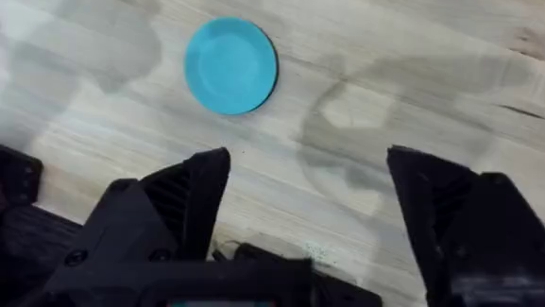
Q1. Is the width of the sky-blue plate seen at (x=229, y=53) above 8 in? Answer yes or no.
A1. No.

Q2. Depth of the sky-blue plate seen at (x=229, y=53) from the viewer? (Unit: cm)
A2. Around 41.4 cm.

